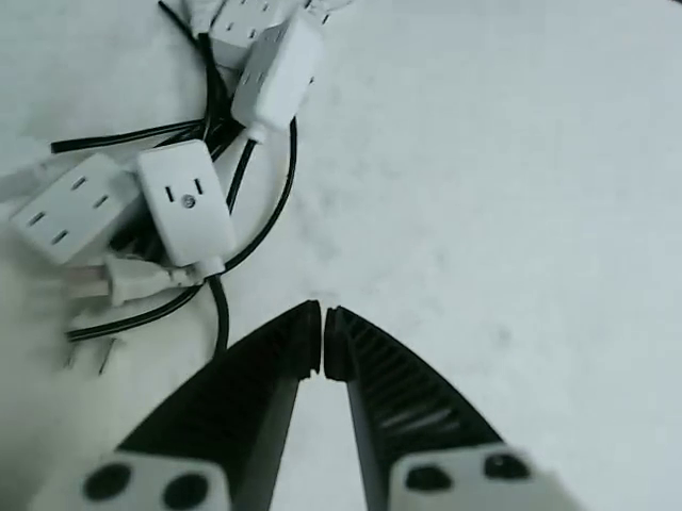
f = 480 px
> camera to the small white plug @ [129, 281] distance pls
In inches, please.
7.7
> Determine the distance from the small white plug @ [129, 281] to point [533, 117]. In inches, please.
9.6
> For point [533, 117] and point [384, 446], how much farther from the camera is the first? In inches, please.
8.5
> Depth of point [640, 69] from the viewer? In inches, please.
13.0
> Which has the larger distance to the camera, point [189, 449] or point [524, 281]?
point [524, 281]
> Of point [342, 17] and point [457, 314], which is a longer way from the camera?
point [342, 17]
